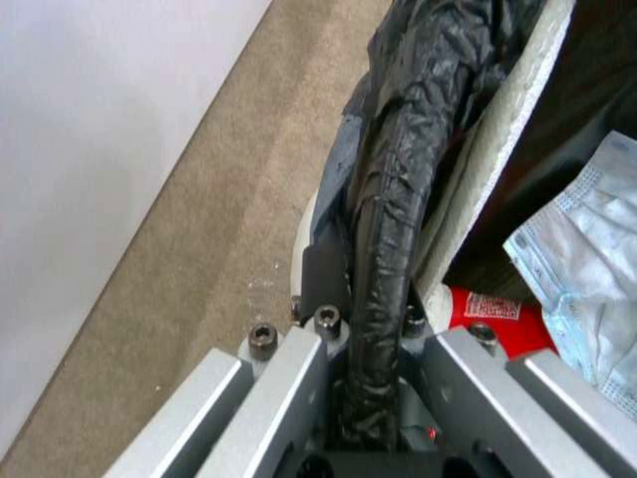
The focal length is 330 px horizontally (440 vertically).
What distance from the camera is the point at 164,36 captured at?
0.437 metres

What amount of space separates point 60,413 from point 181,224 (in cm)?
24.6

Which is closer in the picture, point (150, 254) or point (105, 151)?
point (105, 151)

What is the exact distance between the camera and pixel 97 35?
1.088 ft

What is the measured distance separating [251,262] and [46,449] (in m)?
0.312

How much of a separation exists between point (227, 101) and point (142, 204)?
241 mm

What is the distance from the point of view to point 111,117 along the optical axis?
0.390 meters

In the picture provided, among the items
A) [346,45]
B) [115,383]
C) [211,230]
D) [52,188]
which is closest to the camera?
[52,188]

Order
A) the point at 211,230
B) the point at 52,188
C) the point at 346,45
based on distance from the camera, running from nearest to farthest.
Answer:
1. the point at 52,188
2. the point at 211,230
3. the point at 346,45

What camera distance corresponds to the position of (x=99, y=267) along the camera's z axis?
0.453 meters

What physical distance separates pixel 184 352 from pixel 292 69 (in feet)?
1.653

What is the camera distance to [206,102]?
0.613 metres

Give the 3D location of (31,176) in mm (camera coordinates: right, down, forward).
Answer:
(-281, -46, 318)

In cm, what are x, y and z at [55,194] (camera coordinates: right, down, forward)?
(-28.4, -3.5, 35.0)

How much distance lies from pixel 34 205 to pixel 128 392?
0.702ft

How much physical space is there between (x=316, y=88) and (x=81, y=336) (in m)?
0.554

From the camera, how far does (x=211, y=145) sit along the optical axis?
610 millimetres

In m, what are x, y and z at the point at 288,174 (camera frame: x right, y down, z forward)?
(-0.056, -0.091, 0.622)

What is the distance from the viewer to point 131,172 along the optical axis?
1.508ft

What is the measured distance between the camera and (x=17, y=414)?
1.273ft

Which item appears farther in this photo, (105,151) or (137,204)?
(137,204)

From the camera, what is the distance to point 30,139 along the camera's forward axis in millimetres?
302
